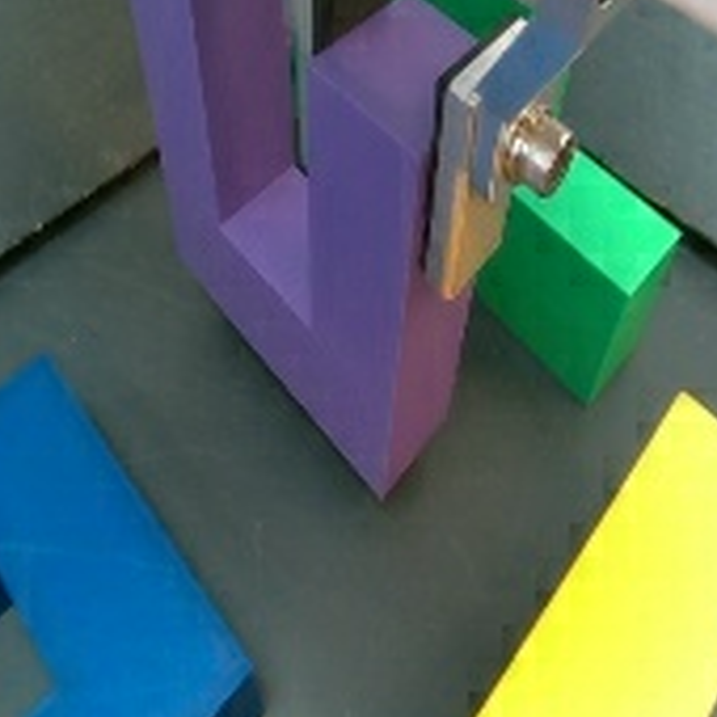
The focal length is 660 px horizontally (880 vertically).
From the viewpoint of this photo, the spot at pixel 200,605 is 6.5 in away.
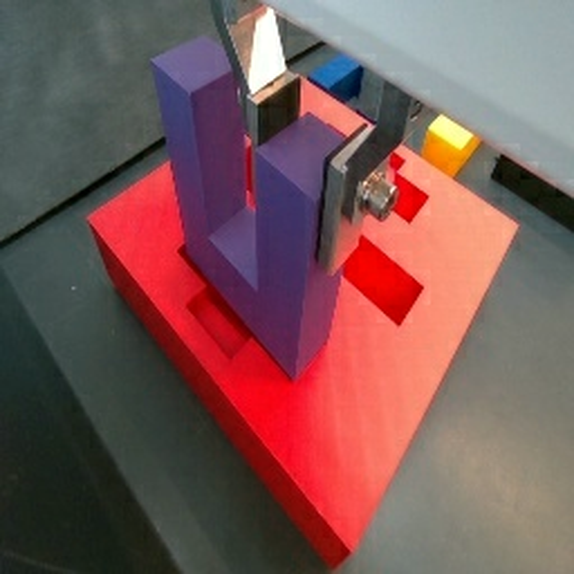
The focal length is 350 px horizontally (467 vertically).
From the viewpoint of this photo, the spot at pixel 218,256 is 7.8 in away.
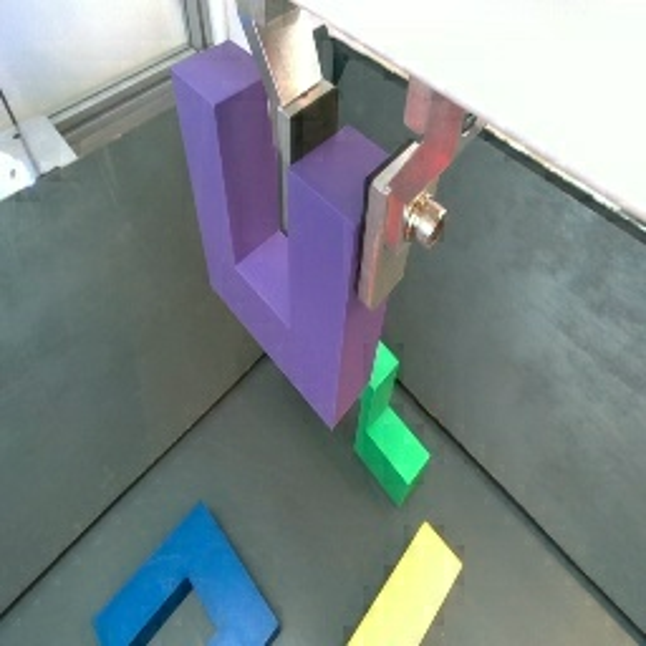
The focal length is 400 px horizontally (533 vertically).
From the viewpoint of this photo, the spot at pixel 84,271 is 13.1 in away.
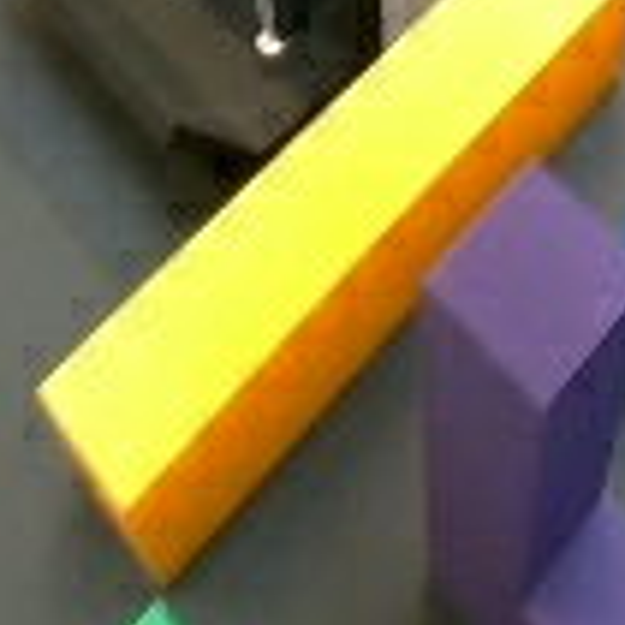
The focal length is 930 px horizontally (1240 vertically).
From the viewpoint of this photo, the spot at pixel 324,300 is 9.6 in away.
